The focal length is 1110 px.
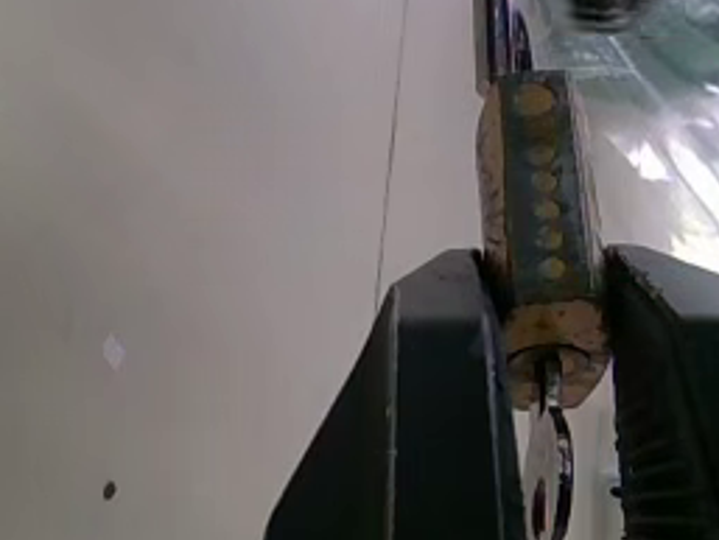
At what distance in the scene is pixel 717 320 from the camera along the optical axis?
0.078 m

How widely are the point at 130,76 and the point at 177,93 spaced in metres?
0.015

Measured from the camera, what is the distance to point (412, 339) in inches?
3.12

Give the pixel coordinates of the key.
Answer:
(546, 477)

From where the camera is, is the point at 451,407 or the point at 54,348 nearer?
the point at 451,407

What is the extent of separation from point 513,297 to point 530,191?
13 mm

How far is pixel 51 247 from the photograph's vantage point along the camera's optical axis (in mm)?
195

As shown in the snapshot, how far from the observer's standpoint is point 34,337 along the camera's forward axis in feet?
0.618

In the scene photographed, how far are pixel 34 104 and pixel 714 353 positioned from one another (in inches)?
5.91

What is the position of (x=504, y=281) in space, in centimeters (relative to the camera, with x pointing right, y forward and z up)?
(1.3, 9.6, -0.1)

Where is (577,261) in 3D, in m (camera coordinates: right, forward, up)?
(0.019, 0.095, 0.001)

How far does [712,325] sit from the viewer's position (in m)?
0.077

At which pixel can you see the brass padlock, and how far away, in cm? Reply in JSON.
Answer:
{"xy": [541, 202], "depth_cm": 10.1}

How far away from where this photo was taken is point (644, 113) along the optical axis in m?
0.474

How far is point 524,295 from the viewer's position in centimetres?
9.3

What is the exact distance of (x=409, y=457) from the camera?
6.8 centimetres
